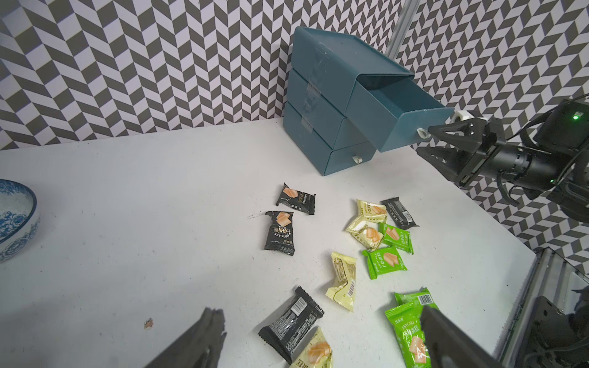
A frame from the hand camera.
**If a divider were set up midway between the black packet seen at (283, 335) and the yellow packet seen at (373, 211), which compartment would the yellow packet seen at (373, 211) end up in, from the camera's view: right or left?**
right

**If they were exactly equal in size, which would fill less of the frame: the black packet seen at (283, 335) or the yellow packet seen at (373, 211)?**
the yellow packet

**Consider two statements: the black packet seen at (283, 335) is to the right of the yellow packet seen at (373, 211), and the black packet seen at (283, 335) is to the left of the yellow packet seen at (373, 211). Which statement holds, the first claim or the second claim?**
the second claim

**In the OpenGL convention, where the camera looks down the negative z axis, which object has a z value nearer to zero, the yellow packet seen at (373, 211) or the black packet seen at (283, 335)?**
the black packet

